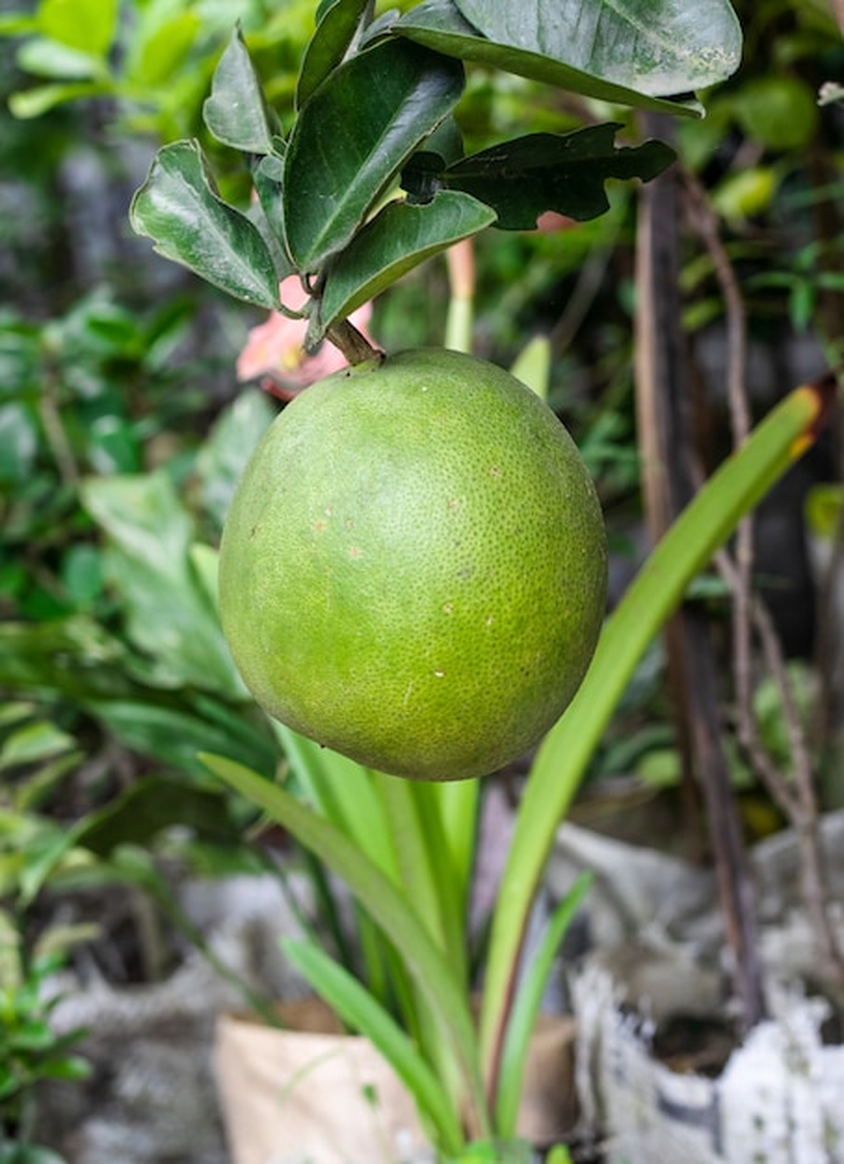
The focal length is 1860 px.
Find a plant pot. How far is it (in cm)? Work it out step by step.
Position in the image: (352, 1092)
Opposite edges: (218, 1088), (571, 1096)
Size in pixels = √((571 − 218)² + (1096 − 1088)²) = 353 px
Physical size ≈ 21.1 cm
Distance = focal length × physical size / size in pixels = 1860 × 21.1 / 353 = 111.2 cm
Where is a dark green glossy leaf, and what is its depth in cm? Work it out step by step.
Position in the image: (547, 173)
Opposite edges: (415, 190), (673, 157)
Size in pixels = √((673 − 415)² + (190 − 157)²) = 260 px
Physical size ≈ 9.6 cm
Distance = focal length × physical size / size in pixels = 1860 × 9.6 / 260 = 68.7 cm
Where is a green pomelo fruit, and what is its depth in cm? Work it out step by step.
Position in the image: (417, 566)
Opposite edges: (413, 354), (421, 778)
Size in pixels = √((421 − 413)² + (778 − 354)²) = 424 px
Physical size ≈ 14.7 cm
Distance = focal length × physical size / size in pixels = 1860 × 14.7 / 424 = 64.5 cm
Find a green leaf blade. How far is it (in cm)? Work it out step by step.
Position in the image: (380, 910)
Opposite edges: (205, 753), (487, 1129)
Size in pixels = √((487 − 205)² + (1129 − 753)²) = 470 px
Physical size ≈ 24.2 cm
Distance = focal length × physical size / size in pixels = 1860 × 24.2 / 470 = 95.8 cm
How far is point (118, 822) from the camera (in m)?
1.123
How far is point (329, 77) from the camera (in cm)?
64.4
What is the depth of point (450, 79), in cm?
65.1
